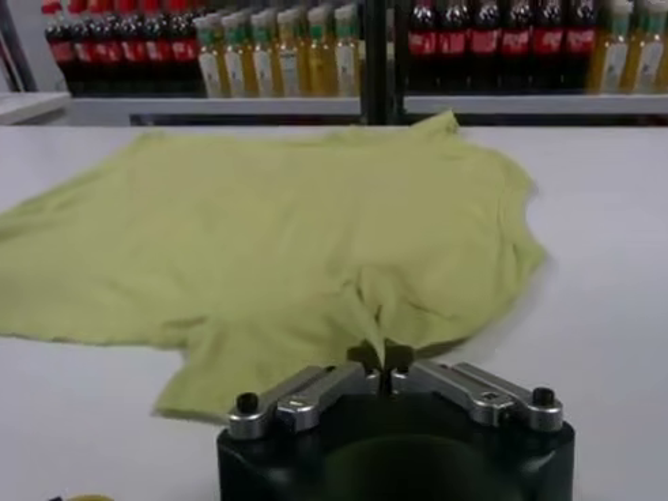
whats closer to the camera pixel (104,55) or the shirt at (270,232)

The shirt at (270,232) is the nearer one.

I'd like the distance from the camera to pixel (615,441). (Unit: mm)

It's about 203 millimetres away.

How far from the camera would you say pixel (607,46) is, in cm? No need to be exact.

Looks like 97 centimetres.

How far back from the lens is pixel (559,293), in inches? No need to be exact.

The depth is 12 inches.

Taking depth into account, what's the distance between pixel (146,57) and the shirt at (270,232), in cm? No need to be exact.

~106 centimetres

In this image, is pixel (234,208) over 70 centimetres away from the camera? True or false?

False

